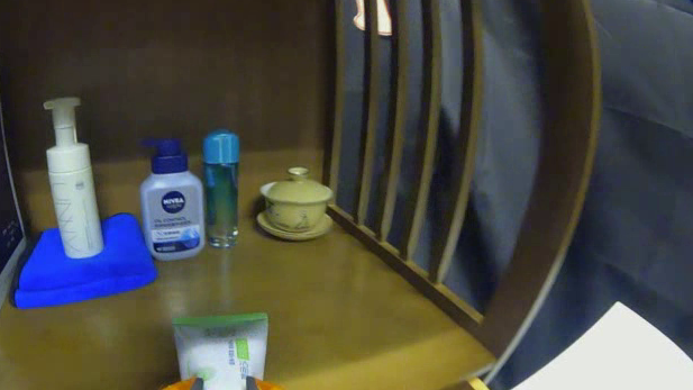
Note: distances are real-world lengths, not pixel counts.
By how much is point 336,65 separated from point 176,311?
37.7 centimetres

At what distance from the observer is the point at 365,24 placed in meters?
0.385

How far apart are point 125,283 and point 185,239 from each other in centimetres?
8.2

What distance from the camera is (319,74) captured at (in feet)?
1.545

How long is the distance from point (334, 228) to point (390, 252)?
0.341ft

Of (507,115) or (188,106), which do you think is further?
(507,115)

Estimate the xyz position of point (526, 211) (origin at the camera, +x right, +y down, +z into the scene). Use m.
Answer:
(0.135, 0.010, 0.250)

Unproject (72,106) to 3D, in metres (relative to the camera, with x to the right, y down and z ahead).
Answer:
(-0.239, -0.104, 0.259)

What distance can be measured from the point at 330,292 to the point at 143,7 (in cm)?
41.5

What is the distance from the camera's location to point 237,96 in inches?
16.74

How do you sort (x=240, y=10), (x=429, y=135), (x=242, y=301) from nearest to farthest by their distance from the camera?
(x=242, y=301) → (x=429, y=135) → (x=240, y=10)

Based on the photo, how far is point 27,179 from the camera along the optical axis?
0.308m

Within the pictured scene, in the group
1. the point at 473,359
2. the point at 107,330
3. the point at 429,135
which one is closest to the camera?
the point at 107,330

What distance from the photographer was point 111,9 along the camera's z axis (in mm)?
311

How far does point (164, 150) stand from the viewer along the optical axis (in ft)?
0.975

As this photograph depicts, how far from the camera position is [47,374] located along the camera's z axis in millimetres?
154

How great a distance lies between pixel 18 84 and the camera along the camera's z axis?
275 millimetres

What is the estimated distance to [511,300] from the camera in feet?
0.834

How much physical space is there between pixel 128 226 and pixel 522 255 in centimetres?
38.3

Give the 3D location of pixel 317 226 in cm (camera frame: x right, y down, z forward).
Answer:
(-3.3, 4.1, 42.4)

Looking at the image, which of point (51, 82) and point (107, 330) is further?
point (51, 82)

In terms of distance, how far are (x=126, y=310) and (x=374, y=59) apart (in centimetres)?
37.8

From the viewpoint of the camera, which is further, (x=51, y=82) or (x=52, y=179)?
(x=51, y=82)
